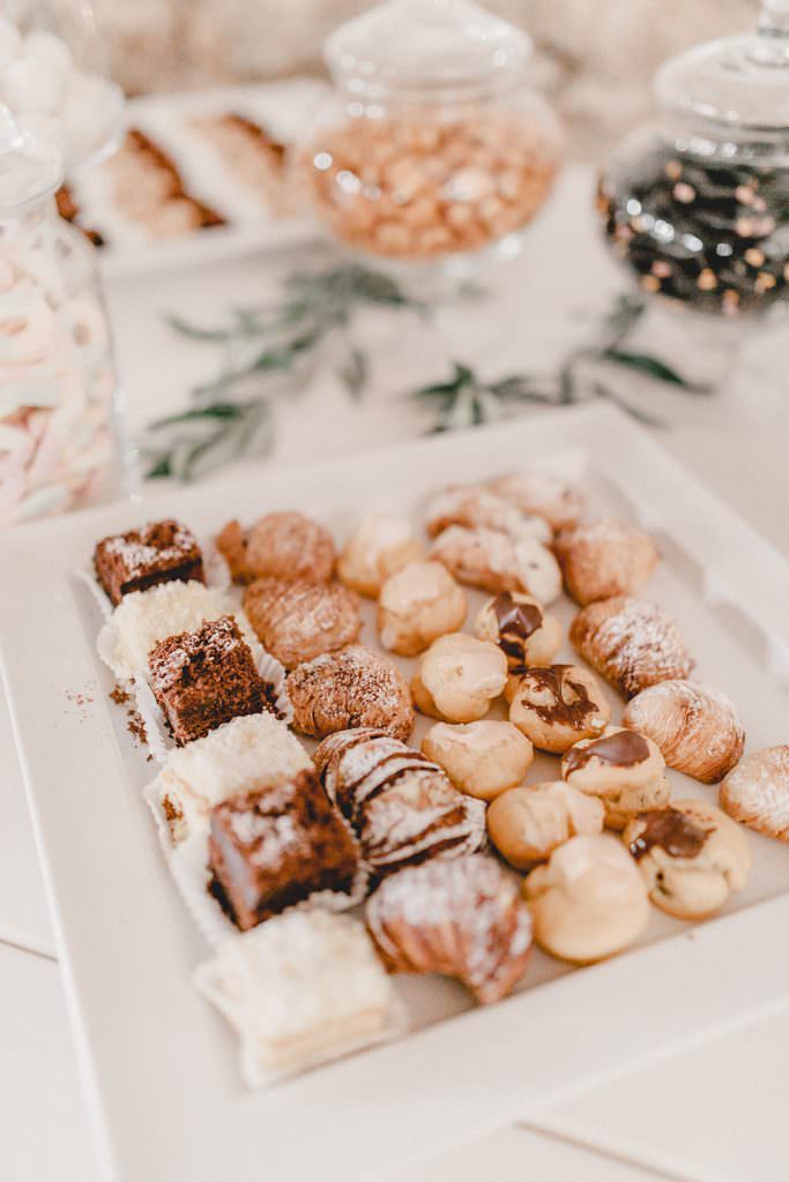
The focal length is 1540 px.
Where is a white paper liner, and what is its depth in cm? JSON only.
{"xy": [200, 877], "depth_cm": 43.0}
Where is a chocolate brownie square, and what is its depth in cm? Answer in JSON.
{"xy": [278, 848], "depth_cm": 41.2}
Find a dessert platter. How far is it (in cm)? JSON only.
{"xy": [198, 178], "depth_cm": 86.0}
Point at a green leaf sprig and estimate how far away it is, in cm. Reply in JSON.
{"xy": [267, 367], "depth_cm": 71.6}
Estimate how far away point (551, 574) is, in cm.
54.1
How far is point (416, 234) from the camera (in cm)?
68.3
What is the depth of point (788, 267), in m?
0.61
